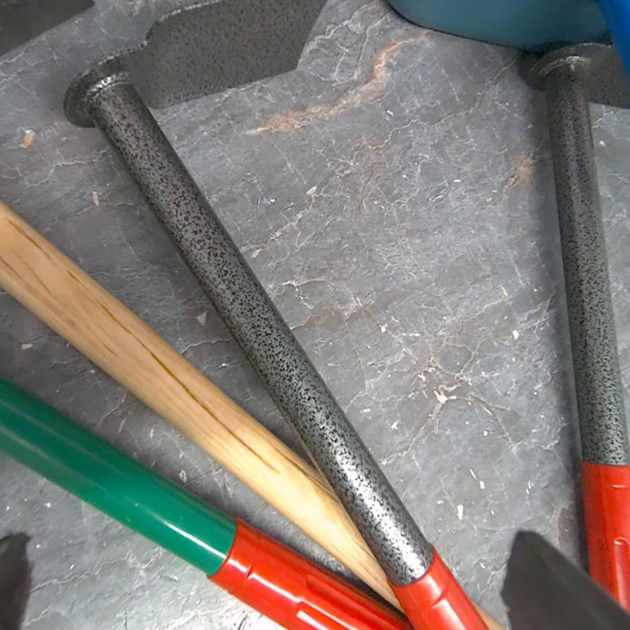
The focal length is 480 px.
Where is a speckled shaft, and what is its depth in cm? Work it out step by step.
Pixel: (124, 118)
Edges: (100, 82), (420, 578)
Span in the image = sqrt((420 - 100)^2 + (578 - 82)^2) = 590 px
Actual span: about 22.8 cm
Depth = focal length * actual span / span in the image = 480 * 22.8 / 590 = 18.5 cm
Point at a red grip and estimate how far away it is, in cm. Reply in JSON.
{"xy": [266, 575], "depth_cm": 19.2}
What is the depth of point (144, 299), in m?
0.22
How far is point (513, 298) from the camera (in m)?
0.29
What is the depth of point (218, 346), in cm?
23.1
